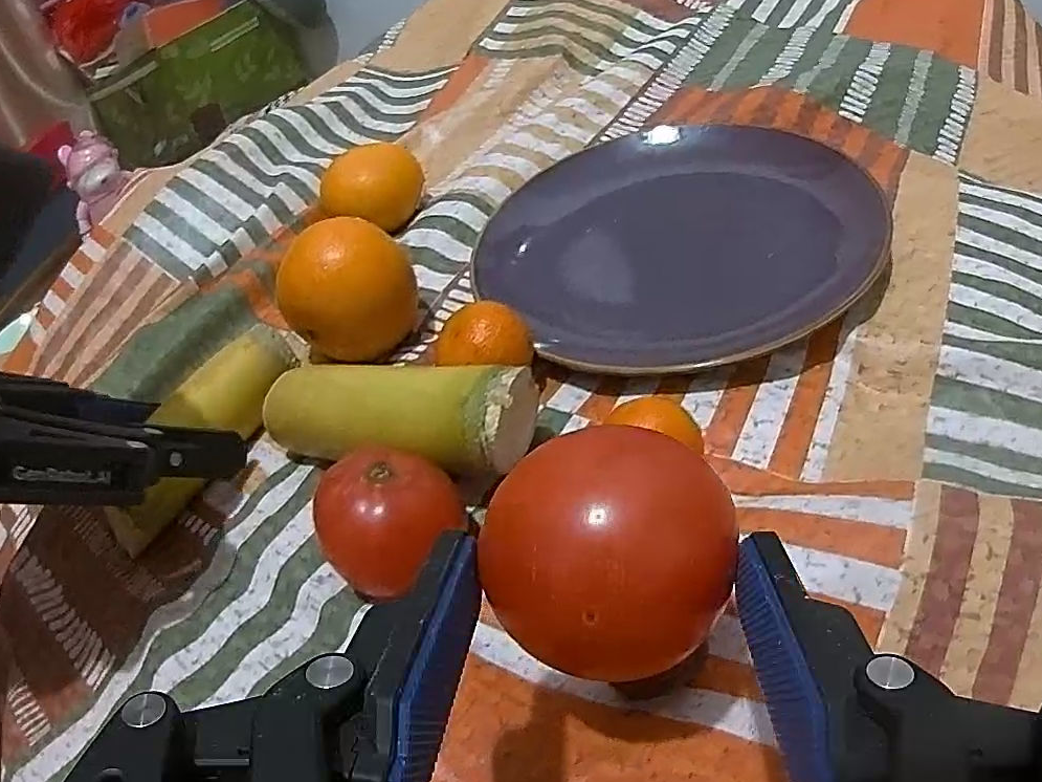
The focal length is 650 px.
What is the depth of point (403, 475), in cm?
17.8
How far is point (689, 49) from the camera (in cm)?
43.6
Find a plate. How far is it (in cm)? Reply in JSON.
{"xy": [665, 247], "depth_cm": 29.1}
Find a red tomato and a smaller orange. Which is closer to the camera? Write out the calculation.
Red tomato: pixel (380, 503), depth ≈ 17.1 cm
Smaller orange: pixel (485, 333), depth ≈ 22.3 cm
Compare the depths: 17.1 < 22.3
Closer to the camera: red tomato
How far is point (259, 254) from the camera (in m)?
0.340
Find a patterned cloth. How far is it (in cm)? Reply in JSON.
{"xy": [1020, 460], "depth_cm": 19.5}
